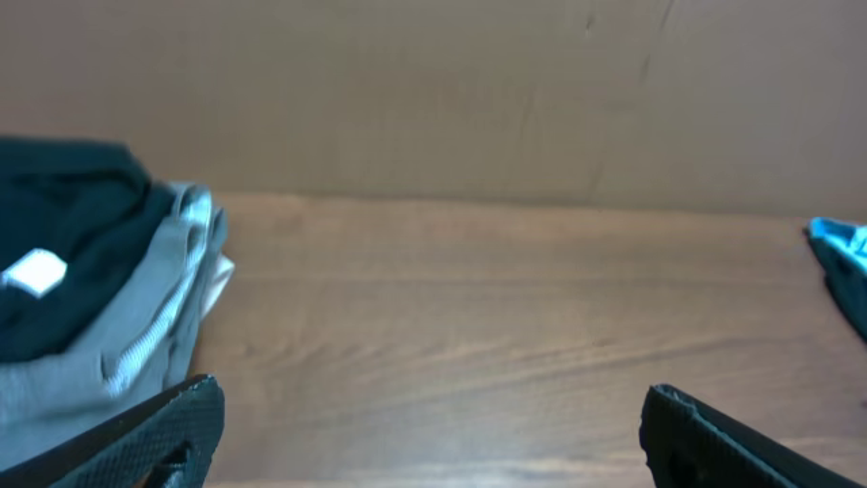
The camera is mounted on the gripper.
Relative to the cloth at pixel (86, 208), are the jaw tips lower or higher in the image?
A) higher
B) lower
B)
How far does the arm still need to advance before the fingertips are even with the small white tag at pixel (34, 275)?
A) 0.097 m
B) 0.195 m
B)
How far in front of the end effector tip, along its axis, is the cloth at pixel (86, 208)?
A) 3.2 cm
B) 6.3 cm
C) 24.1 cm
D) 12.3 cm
C)
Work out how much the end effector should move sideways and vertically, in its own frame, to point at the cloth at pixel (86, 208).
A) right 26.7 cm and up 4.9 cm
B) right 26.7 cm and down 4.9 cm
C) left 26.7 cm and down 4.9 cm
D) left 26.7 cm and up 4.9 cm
C)
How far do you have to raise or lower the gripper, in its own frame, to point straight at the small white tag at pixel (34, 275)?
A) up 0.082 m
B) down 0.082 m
B)
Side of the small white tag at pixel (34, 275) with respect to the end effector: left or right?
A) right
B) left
B)
